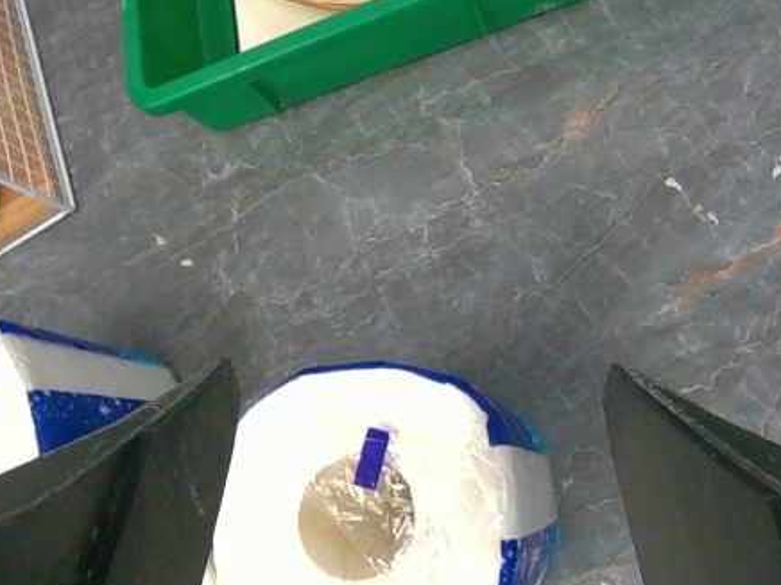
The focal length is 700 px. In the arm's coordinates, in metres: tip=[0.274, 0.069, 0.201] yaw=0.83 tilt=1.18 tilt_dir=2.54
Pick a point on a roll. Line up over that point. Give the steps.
Roll: at (386, 534)
Spot straight below the gripper: (499, 419)
Gap right in the picture ≈ -0.036 m
Gap up in the picture ≈ -0.034 m
Picture right, in the arm's axes = (cos(yaw), sin(yaw)) = (cos(0.83), sin(0.83)) = (0.675, 0.738)
Picture up, in the arm's axes = (-sin(yaw), cos(yaw)) = (-0.738, 0.675)
Move = gap right × picture right + gap up × picture up = -0.036 × (0.675, 0.738) + (-0.034) × (-0.738, 0.675) = (0.001, -0.050) m
New position = tip + move = (0.274, 0.069) + (0.001, -0.050) = (0.275, 0.019) m
Length of the move = √(0.001² + (-0.050)²) = 0.050 m
Already lined up (within 0.02 m)? 0.050 ≥ 0.02, so no
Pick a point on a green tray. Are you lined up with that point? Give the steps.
Green tray: at (183, 84)
Spot straight below the gripper: (499, 419)
Gap right in the picture ≈ -0.165 m
Gap up in the picture ≈ 0.177 m
Picture right, in the arm's axes = (cos(yaw), sin(yaw)) = (cos(0.83), sin(0.83)) = (0.675, 0.738)
Picture up, in the arm's axes = (-sin(yaw), cos(yaw)) = (-0.738, 0.675)
Move = gap right × picture right + gap up × picture up = -0.165 × (0.675, 0.738) + 0.177 × (-0.738, 0.675) = (-0.242, -0.002) m
New position = tip + move = (0.274, 0.069) + (-0.242, -0.002) = (0.032, 0.067) m
Length of the move = √((-0.242)² + (-0.002)²) = 0.242 m
Lined up (within 0.02 m)? 0.242 ≥ 0.02, so no
